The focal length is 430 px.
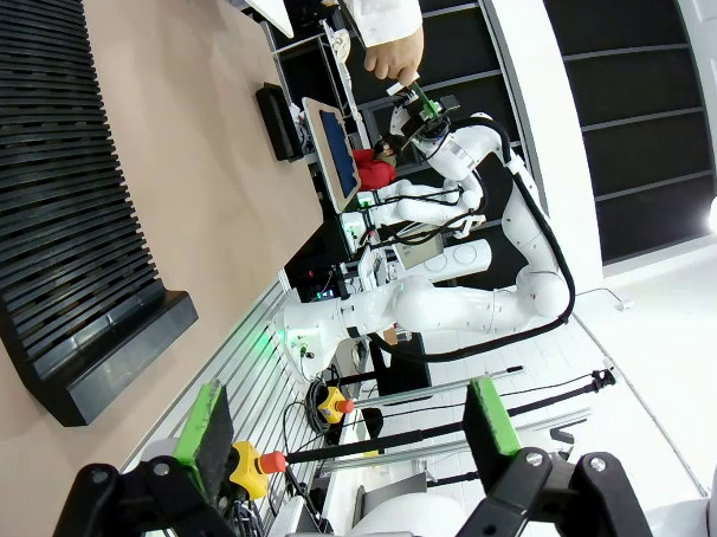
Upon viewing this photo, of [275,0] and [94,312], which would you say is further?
[275,0]

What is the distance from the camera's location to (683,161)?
14.749 ft

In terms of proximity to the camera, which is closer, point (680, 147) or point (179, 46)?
point (179, 46)

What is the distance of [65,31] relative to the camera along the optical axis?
0.920 ft

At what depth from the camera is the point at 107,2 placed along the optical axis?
0.37m

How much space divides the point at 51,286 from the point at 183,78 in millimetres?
428

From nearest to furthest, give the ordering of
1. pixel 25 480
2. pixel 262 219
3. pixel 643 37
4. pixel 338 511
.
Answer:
pixel 25 480 → pixel 262 219 → pixel 338 511 → pixel 643 37

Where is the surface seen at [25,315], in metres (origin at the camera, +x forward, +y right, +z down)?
(0.214, -0.212, 0.030)

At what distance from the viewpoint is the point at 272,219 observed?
79.7cm

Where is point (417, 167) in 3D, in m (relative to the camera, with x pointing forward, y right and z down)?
(4.906, 0.688, -1.185)

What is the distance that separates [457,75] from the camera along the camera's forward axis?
4.57 metres

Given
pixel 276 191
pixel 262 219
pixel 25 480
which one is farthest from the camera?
pixel 276 191

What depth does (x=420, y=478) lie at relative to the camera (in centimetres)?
110.7

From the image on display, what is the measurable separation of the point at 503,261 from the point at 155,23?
5173mm

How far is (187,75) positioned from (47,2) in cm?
31.6

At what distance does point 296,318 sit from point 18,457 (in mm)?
885

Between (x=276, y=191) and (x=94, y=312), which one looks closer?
(x=94, y=312)

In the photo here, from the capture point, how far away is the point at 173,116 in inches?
19.80

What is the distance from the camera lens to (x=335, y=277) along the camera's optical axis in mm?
2356

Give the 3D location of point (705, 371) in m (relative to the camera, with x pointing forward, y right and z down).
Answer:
(2.772, 3.023, 0.892)

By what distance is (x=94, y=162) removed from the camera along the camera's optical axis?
31.2 centimetres

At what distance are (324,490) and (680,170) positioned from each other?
6.03 metres

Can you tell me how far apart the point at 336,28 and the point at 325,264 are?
10.923 ft
